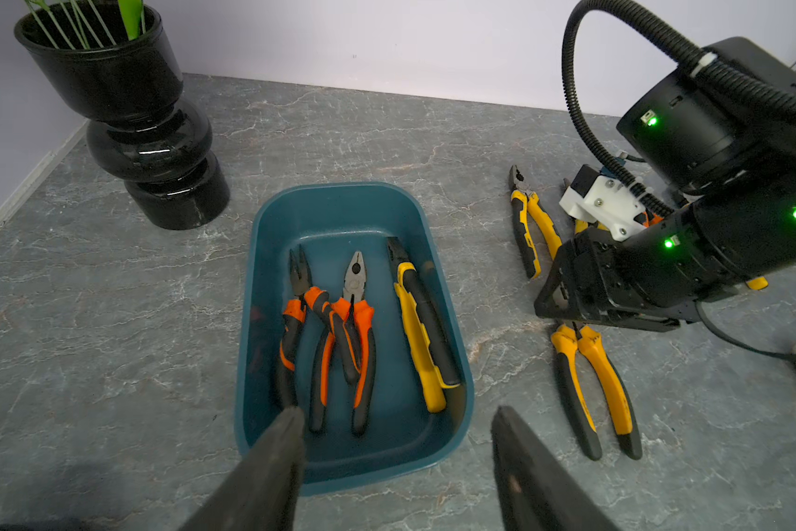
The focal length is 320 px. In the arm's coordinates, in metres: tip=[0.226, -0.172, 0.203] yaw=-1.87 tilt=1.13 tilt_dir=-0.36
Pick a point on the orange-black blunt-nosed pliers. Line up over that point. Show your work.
Orange-black blunt-nosed pliers: at (351, 305)
Where the gripper would land: (359, 472)
Gap right in the picture ≈ -0.016 m
Gap up in the picture ≈ 0.129 m
Picture right, in the arm's axes = (cos(yaw), sin(yaw)) = (cos(-1.87), sin(-1.87)) = (-0.295, -0.956)
Picture up, in the arm's axes = (-sin(yaw), cos(yaw)) = (0.956, -0.295)
Move = gap right × picture right + gap up × picture up = -0.016 × (-0.295, -0.956) + 0.129 × (0.956, -0.295) = (0.128, -0.023) m
Goal = tip + move = (0.226, -0.172) + (0.128, -0.023) = (0.354, -0.195) m
Distance to move = √(0.128² + (-0.023)²) = 0.130 m
Lined up to begin with (within 0.02 m)? 0.130 ≥ 0.02, so no
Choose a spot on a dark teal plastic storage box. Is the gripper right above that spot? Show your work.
Dark teal plastic storage box: at (339, 219)
Where the gripper would land: (359, 472)
Gap right in the picture ≈ -0.038 m
Gap up in the picture ≈ 0.225 m
Picture right, in the arm's axes = (cos(yaw), sin(yaw)) = (cos(-1.87), sin(-1.87)) = (-0.295, -0.956)
Picture up, in the arm's axes = (-sin(yaw), cos(yaw)) = (0.956, -0.295)
Move = gap right × picture right + gap up × picture up = -0.038 × (-0.295, -0.956) + 0.225 × (0.956, -0.295) = (0.226, -0.030) m
Goal = tip + move = (0.226, -0.172) + (0.226, -0.030) = (0.452, -0.202) m
Distance to move = √(0.226² + (-0.030)²) = 0.228 m
Lined up (within 0.02 m)? 0.228 ≥ 0.02, so no
